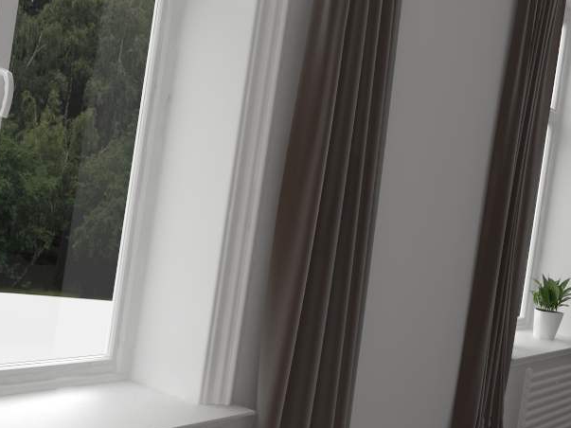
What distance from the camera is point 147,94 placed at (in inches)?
97.1

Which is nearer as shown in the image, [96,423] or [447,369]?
[96,423]

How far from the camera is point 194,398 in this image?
7.74 ft

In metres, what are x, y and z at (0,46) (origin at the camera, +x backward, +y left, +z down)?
(-2.07, 0.68, -0.40)

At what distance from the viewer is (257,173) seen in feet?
7.75

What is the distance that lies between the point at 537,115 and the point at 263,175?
70.9 inches

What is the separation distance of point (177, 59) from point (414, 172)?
39.6 inches

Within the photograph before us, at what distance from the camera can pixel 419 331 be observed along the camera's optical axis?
127 inches

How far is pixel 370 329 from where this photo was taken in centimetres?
295

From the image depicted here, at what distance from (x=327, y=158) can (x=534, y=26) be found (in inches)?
63.1

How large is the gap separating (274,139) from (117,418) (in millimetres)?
857

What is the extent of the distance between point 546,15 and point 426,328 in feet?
4.85

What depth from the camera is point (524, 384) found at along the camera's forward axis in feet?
13.1

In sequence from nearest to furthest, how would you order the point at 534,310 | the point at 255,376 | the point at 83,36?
the point at 83,36
the point at 255,376
the point at 534,310

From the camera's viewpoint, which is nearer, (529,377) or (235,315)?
(235,315)

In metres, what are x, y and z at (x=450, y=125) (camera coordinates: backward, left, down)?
(-3.21, -0.64, -0.34)

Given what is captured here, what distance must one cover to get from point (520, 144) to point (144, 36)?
1.87 metres

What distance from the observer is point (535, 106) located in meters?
3.66

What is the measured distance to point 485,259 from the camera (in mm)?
3517

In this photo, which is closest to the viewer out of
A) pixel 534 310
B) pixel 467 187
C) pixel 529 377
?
pixel 467 187

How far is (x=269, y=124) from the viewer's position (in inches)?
92.7

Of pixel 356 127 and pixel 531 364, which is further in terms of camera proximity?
pixel 531 364

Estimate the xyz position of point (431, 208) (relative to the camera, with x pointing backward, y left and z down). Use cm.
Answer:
(-318, -56, -2)
